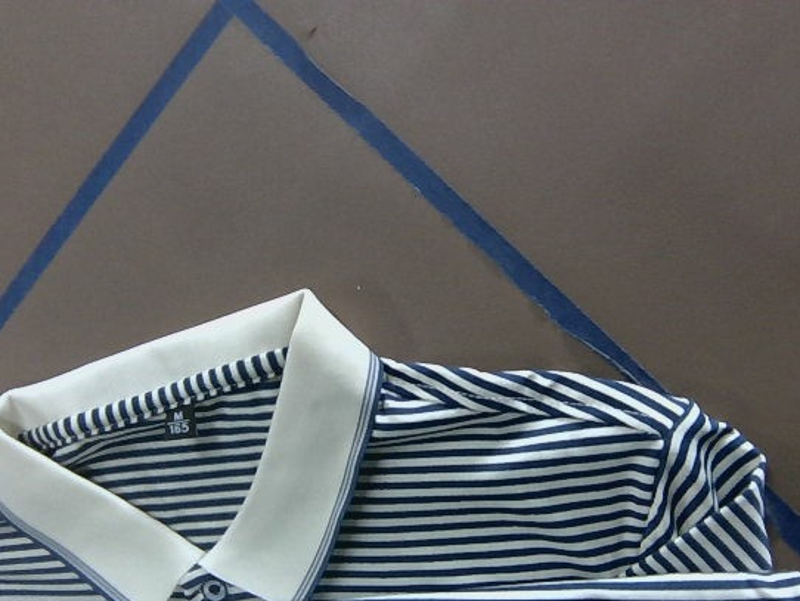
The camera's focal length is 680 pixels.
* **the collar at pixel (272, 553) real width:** 4.3 inches
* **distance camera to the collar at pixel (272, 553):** 10.9 inches
